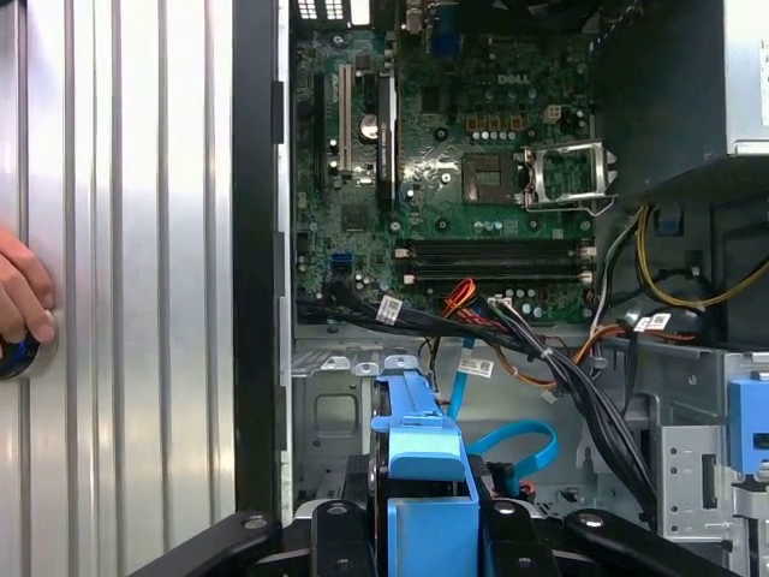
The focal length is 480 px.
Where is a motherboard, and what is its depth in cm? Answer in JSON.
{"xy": [412, 179], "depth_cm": 39.1}
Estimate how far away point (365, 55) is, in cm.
39.1
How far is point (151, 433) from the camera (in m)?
0.401
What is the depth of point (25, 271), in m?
0.377
